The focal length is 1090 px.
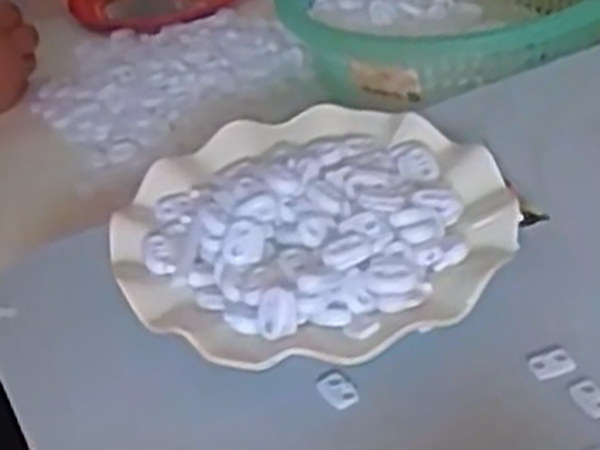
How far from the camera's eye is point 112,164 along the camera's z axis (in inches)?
30.39

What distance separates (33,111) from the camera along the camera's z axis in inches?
34.37

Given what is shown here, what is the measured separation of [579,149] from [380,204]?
14.5cm

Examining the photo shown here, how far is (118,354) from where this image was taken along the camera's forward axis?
0.49 metres

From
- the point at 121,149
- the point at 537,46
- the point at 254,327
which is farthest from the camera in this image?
the point at 121,149

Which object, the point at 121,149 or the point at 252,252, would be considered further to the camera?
the point at 121,149

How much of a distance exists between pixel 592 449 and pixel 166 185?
9.84 inches

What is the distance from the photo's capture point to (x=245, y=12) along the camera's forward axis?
37.24 inches

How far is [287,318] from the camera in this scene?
451 millimetres

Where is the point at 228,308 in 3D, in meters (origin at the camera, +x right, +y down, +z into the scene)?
(-0.031, 0.036, 0.467)

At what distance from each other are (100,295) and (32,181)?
1.071ft

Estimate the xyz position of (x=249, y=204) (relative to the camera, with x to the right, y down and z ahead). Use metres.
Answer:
(-0.023, -0.010, 0.510)

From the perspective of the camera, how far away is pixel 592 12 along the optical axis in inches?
25.77

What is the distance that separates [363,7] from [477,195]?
1.043 feet

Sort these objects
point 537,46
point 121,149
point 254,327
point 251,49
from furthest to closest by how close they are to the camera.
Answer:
1. point 251,49
2. point 121,149
3. point 537,46
4. point 254,327

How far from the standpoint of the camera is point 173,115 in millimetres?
801

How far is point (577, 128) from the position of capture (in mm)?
601

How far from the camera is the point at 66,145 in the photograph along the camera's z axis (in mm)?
821

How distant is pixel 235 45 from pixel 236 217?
0.39 meters

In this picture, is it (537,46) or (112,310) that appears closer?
(112,310)

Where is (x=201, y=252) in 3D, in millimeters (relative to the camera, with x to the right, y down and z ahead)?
(-45, 13, 500)

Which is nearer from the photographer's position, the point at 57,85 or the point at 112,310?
the point at 112,310

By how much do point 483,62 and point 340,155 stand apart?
16.9 centimetres
